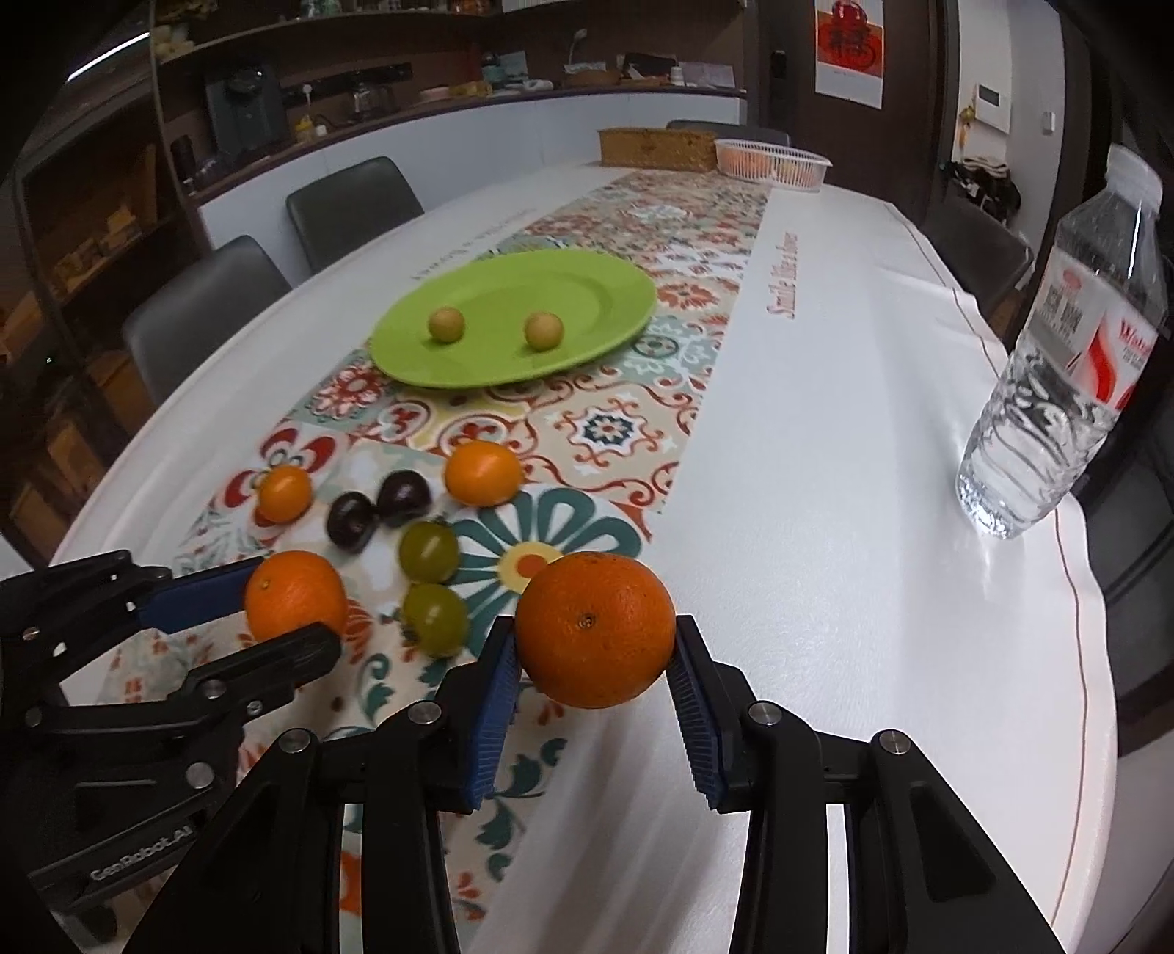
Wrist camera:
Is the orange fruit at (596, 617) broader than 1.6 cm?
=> Yes.
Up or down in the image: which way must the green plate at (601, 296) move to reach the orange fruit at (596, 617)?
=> Down.
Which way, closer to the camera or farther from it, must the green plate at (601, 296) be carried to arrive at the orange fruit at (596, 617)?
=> Closer.
